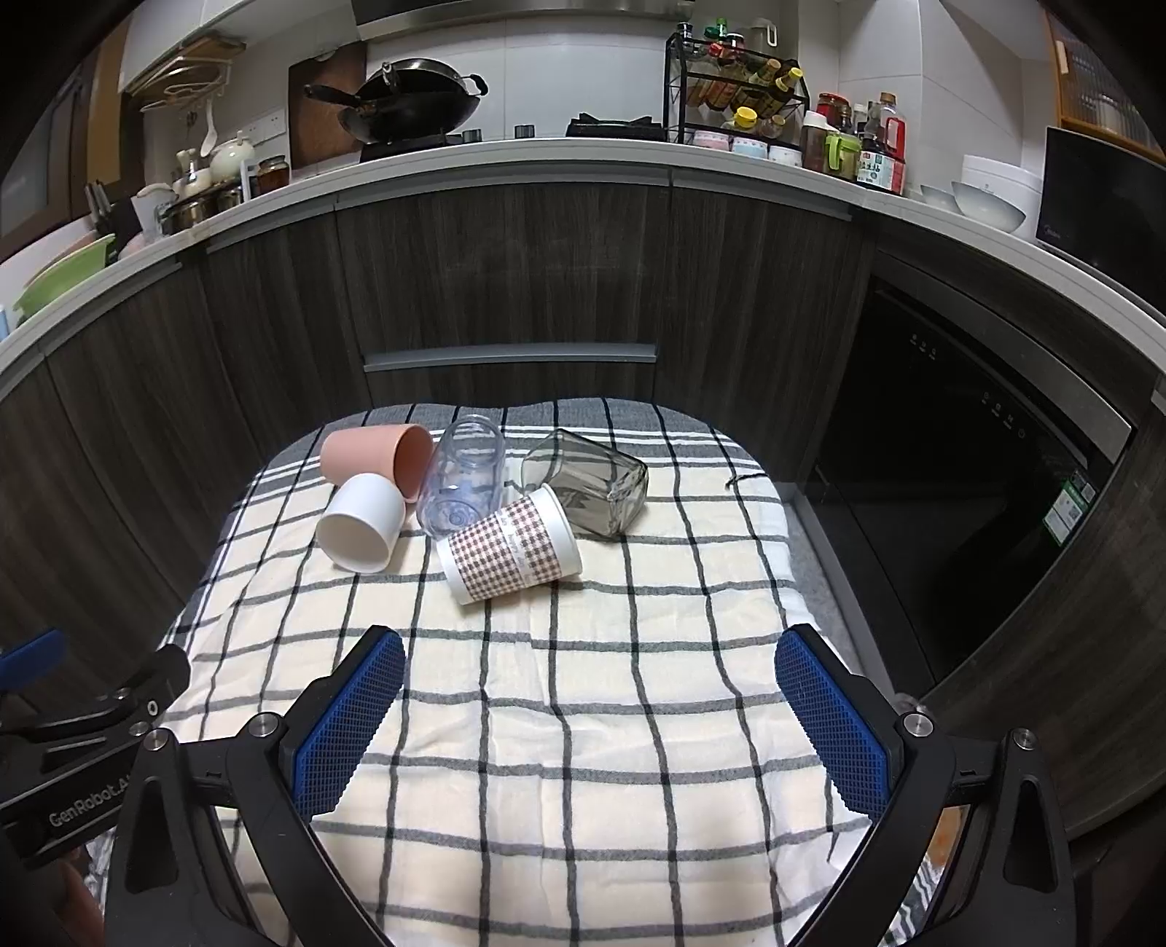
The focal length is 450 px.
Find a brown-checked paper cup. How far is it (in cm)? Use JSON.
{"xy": [524, 544], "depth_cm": 31.1}
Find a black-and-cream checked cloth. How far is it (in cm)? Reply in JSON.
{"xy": [589, 760], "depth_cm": 24.6}
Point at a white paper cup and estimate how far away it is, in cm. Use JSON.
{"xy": [358, 530], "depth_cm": 32.1}
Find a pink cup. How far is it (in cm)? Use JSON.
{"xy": [394, 452], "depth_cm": 37.0}
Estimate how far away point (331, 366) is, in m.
0.81
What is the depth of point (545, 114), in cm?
90.5
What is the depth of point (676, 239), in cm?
68.5
